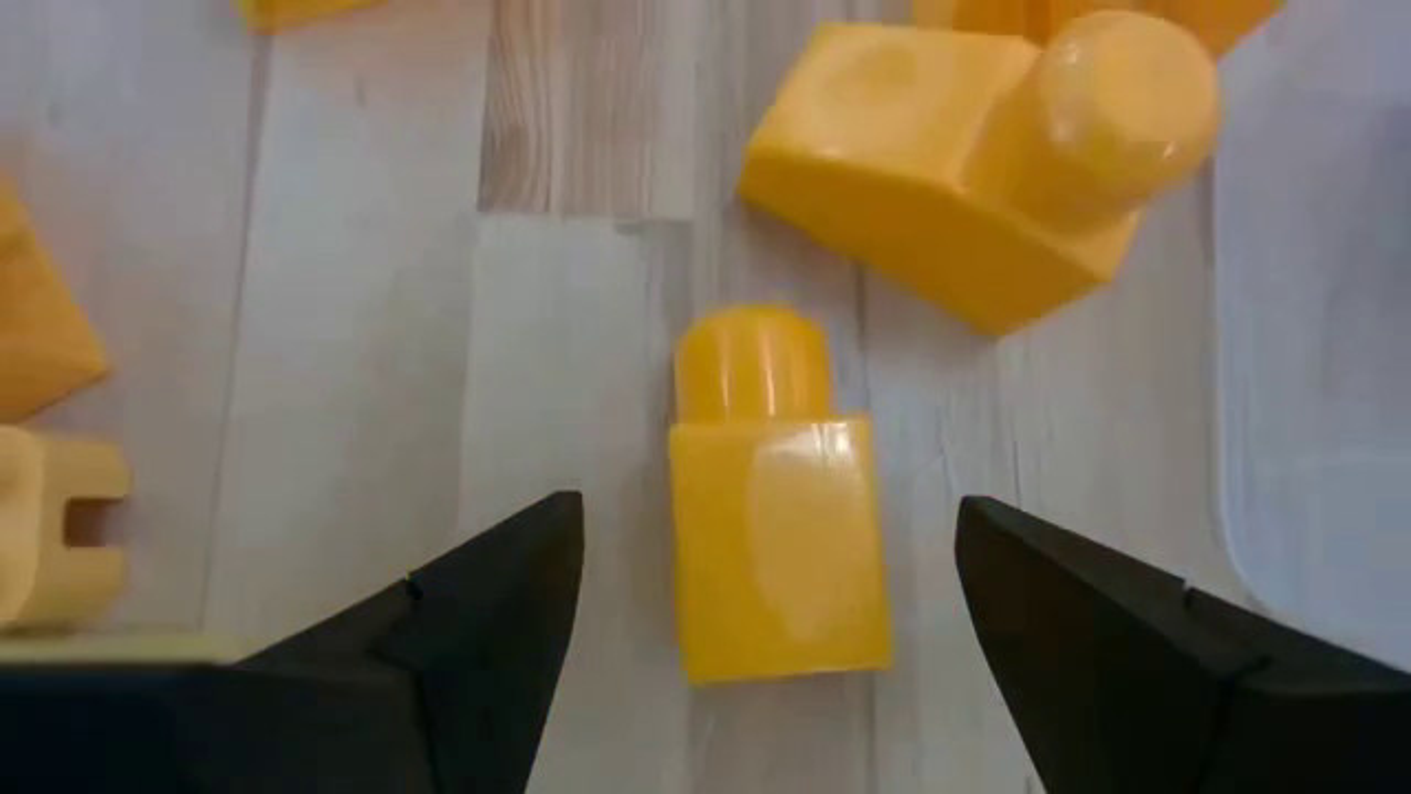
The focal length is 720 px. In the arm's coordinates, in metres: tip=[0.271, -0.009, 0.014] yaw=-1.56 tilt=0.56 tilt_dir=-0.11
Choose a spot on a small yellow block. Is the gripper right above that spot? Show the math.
Small yellow block: pixel (777, 519)
Going straight down, the gripper lands at: (777, 523)
Gap right in the picture ≈ -0.001 m
Gap up in the picture ≈ 0.001 m
Picture right, in the arm's axes = (cos(yaw), sin(yaw)) = (cos(-1.56), sin(-1.56)) = (0.011, -1.000)
Picture up, in the arm's axes = (-sin(yaw), cos(yaw)) = (1.000, 0.011)
Move = gap right × picture right + gap up × picture up = -0.001 × (0.011, -1.000) + 0.001 × (1.000, 0.011) = (0.001, 0.001) m
New position = tip + move = (0.271, -0.009) + (0.001, 0.001) = (0.272, -0.008) m
Distance to move = √(0.001² + 0.001²) = 0.001 m
Lined up (within 0.02 m)? 0.001 < 0.02, so yes
